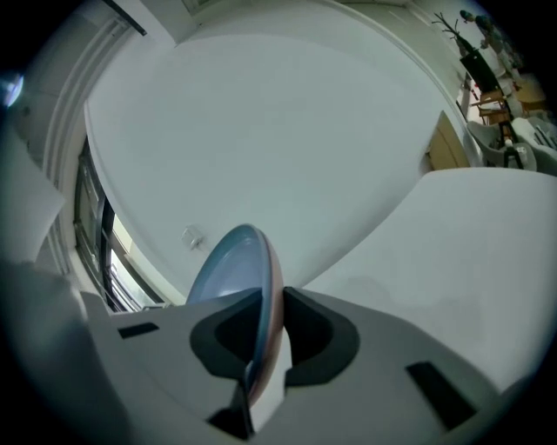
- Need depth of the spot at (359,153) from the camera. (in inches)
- 17.6 inches
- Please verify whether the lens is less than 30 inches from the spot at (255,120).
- yes
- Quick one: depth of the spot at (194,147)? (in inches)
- 17.9 inches
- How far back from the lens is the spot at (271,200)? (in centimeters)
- 49.8 centimeters
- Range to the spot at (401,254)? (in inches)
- 10.0 inches
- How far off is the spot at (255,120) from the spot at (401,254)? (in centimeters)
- 65.2 centimeters
